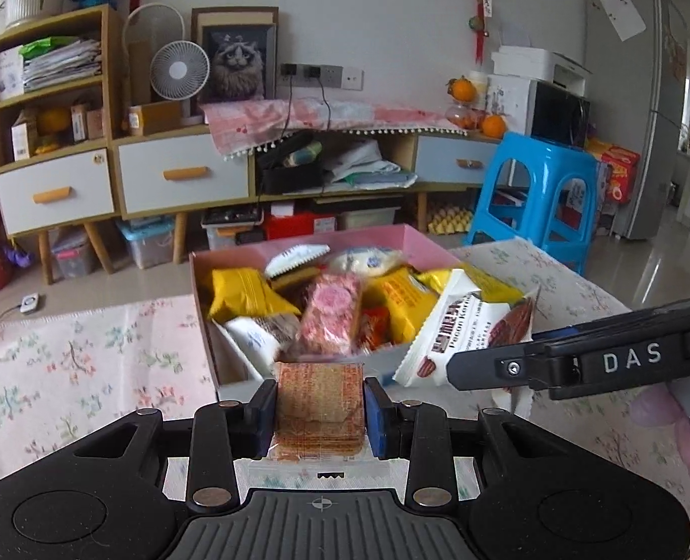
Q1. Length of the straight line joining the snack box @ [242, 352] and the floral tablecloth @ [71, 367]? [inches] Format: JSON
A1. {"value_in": 6.6}

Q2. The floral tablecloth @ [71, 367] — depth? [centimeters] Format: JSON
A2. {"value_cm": 25.6}

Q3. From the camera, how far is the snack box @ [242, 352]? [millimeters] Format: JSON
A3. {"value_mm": 247}

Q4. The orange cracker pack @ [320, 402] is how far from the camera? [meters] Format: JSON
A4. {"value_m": 0.138}

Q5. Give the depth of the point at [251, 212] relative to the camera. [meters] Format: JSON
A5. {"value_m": 1.094}

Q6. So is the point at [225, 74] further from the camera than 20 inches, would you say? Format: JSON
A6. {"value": true}

